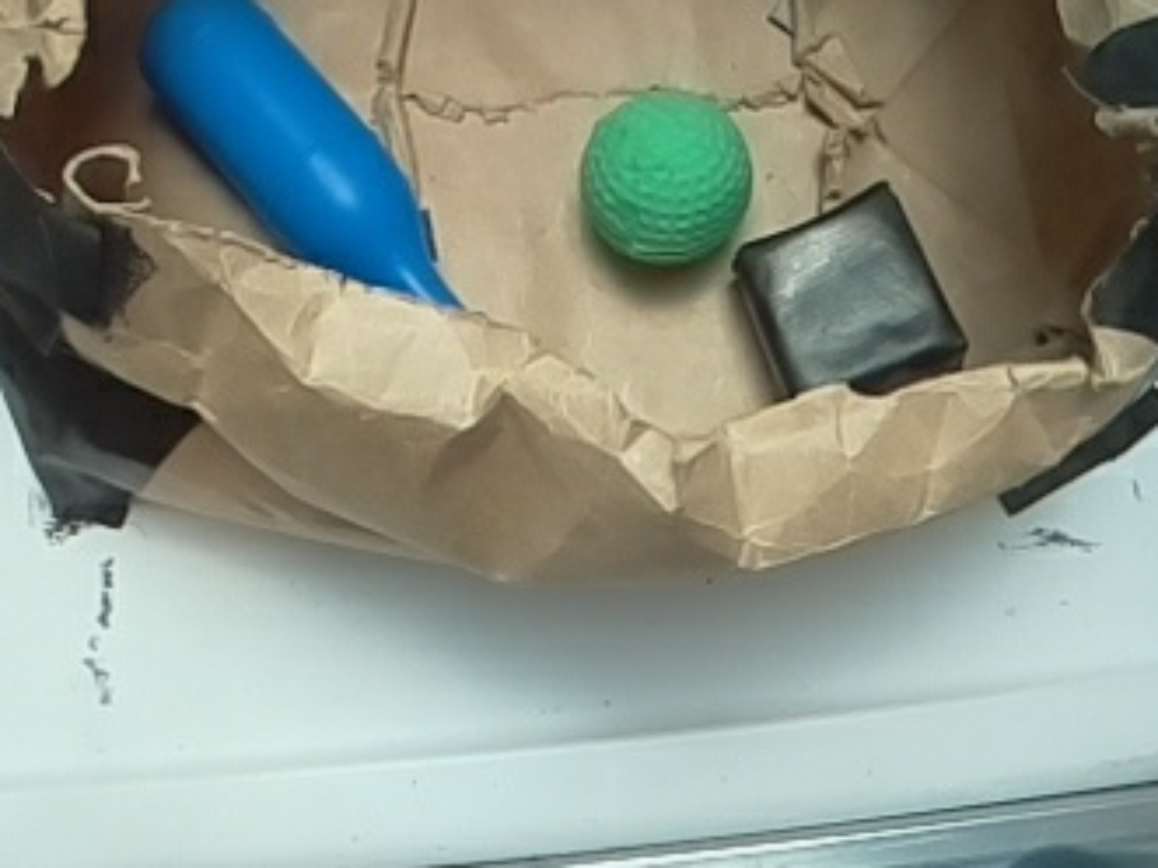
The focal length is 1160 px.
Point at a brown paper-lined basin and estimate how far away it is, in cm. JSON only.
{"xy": [477, 446], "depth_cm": 18.8}
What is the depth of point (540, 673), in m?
0.289
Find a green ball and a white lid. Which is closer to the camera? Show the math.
Green ball: pixel (669, 173), depth ≈ 26.1 cm
White lid: pixel (582, 708), depth ≈ 28.8 cm
Depths: 26.1 < 28.8
Closer: green ball
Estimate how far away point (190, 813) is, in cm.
28.9
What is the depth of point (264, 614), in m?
0.292
